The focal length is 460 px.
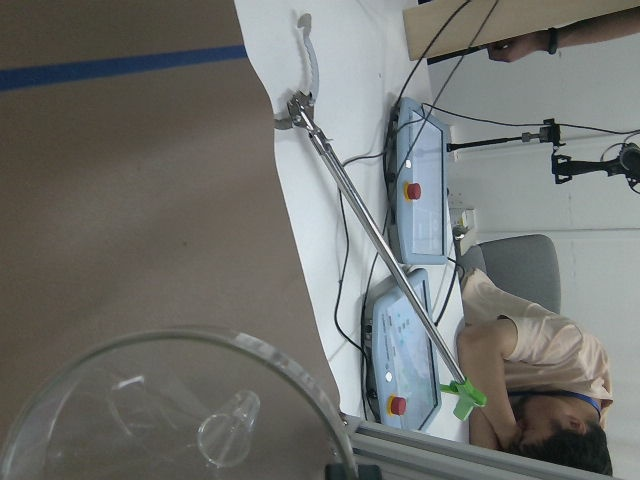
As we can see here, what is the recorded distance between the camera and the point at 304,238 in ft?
1.988

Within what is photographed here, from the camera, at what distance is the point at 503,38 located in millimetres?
788

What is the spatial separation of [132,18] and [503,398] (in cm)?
111.8

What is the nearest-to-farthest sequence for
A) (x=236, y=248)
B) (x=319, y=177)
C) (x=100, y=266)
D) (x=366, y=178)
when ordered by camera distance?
(x=100, y=266) < (x=236, y=248) < (x=319, y=177) < (x=366, y=178)

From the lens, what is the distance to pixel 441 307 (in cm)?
102.0

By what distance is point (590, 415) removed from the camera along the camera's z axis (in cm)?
115.6

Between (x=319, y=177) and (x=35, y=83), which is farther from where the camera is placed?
(x=319, y=177)

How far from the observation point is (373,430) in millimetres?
451

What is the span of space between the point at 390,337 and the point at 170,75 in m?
0.549

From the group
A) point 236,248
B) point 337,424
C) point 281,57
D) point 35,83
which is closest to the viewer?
point 337,424

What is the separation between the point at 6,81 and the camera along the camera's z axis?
0.754 feet

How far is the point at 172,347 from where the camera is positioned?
0.195 metres

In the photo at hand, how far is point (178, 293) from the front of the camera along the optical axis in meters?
0.314

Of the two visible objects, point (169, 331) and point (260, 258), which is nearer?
point (169, 331)

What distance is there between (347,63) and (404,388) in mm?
529

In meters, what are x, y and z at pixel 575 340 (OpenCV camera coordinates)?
(0.651, 0.251, 1.182)

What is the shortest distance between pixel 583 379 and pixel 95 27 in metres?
1.312

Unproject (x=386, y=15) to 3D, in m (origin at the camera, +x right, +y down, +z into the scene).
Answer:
(0.115, -0.393, 0.805)

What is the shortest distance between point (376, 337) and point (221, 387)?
53.3 centimetres

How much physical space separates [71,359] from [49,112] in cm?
13.4

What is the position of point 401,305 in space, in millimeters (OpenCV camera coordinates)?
(136, 106, 773)

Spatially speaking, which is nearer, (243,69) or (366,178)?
(243,69)

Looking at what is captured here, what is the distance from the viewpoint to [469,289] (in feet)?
4.846
